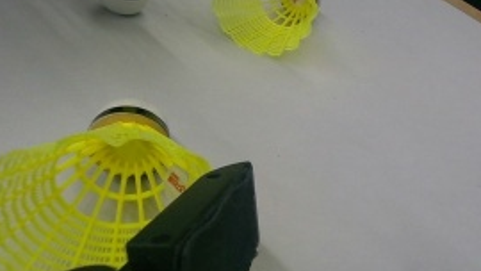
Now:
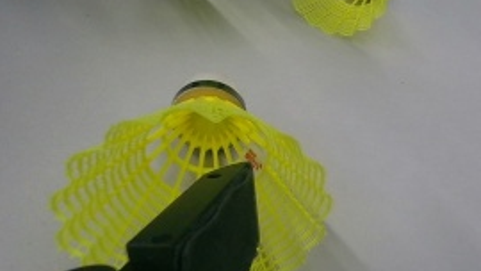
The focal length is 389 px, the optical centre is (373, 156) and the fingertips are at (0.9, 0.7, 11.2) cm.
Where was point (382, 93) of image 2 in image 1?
[312, 110]
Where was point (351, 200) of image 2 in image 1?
[285, 216]
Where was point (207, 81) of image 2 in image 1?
[125, 106]
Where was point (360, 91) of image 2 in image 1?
[290, 109]
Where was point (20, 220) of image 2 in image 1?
out of view
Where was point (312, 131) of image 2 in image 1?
[242, 150]
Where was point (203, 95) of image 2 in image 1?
[121, 121]
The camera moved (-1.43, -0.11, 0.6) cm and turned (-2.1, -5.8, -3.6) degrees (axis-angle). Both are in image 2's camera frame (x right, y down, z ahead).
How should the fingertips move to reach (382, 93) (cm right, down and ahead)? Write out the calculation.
In image 1: (312, 110)
Lens distortion: small
With the camera's turn undone = (312, 110) rotated by (2.1, 5.8, 3.6) degrees = (355, 94)
Disparity in x = 355 − 382 = -27 px
Pixels from centre = 355 − 373 = -18 px
Depth = (focal length × move right − pixels from centre × move ahead) / disparity = (389 × (-1.43) − (-18) × 0.6) / (-27) = (-556.27 − (-10.8)) / (-27) = -545.47 / (-27) = 20.2 cm
Right of the camera = (x − centre x) × depth / focal length = (382 − 373) × 20.2 / 389 = 0.5 cm
Down from the camera = (y − centre y) × depth / focal length = (93 − 156) × 20.2 / 389 = -3.3 cm
Offset = (right, down, depth) − fingertips = (0.5, -3.3, 20.2) − (0.9, 0.7, 11.2) = (-0.4, -4.0, 9.0) cm
Between the fingers? no
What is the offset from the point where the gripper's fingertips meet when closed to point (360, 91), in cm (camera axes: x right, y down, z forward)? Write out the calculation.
In image 1: (290, 109)
Lens distortion: small
With the camera's turn undone = (290, 109) rotated by (2.1, 5.8, 3.6) degrees = (334, 91)
Disparity in x = 334 − 360 = -26 px
Pixels from centre = 334 − 373 = -39 px
Depth = (focal length × move right − pixels from centre × move ahead) / disparity = (389 × (-1.43) − (-39) × 0.6) / (-26) = (-556.27 − (-23.4)) / (-26) = -532.87 / (-26) = 20.5 cm
Right of the camera = (x − centre x) × depth / focal length = (360 − 373) × 20.5 / 389 = -0.7 cm
Down from the camera = (y − centre y) × depth / focal length = (91 − 156) × 20.5 / 389 = -3.4 cm
Offset = (right, down, depth) − fingertips = (-0.7, -3.4, 20.5) − (0.9, 0.7, 11.2) = (-1.6, -4.1, 9.3) cm
Between the fingers? no
